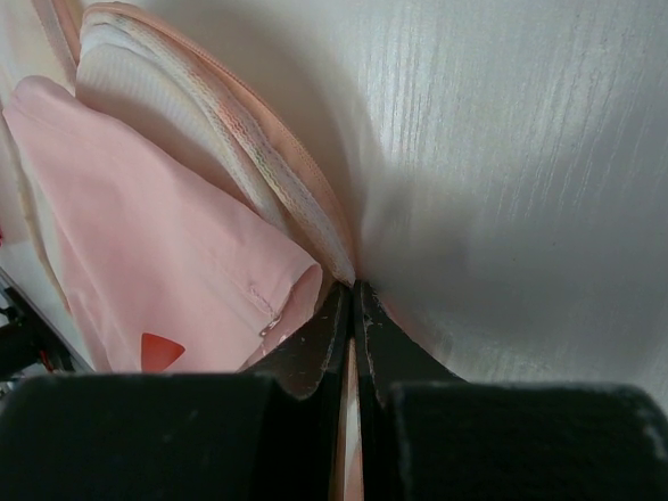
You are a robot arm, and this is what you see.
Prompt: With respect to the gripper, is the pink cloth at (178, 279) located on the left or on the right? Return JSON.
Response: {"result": "left"}

